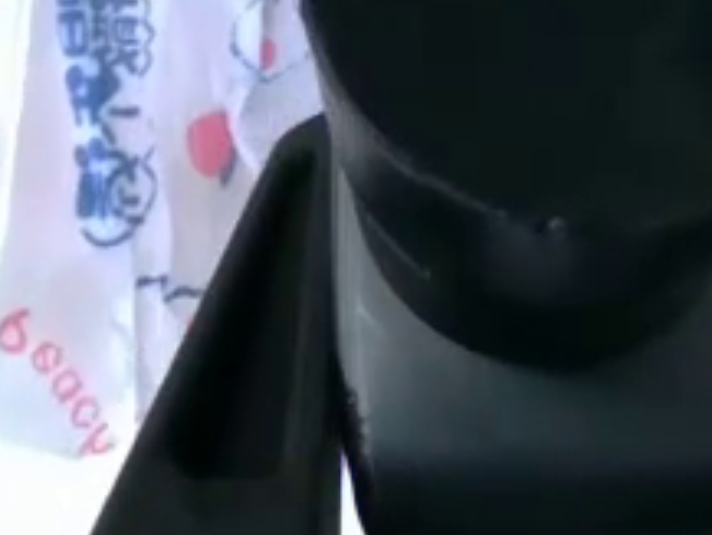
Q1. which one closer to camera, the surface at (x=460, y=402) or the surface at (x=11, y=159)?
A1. The surface at (x=460, y=402).

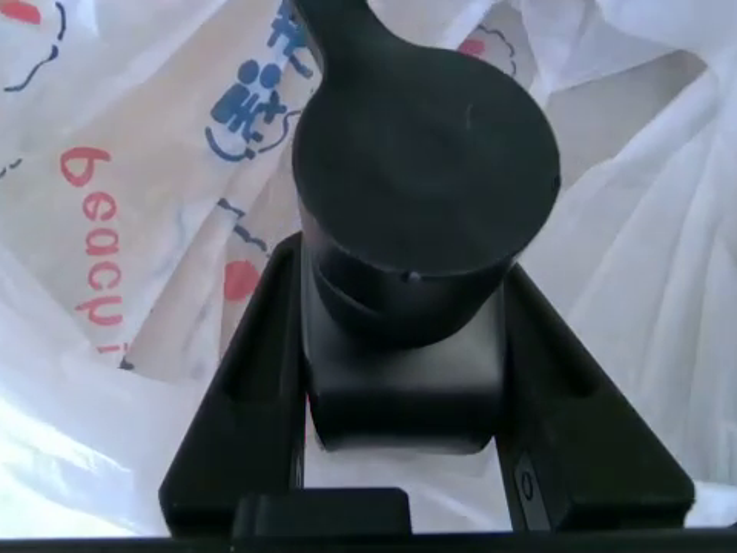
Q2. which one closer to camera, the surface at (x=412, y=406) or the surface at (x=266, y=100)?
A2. The surface at (x=412, y=406).

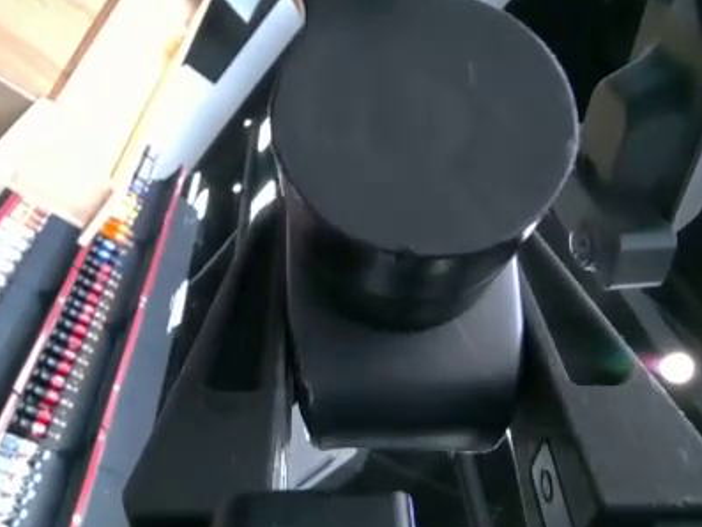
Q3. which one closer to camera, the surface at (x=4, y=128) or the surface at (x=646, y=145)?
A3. The surface at (x=646, y=145).

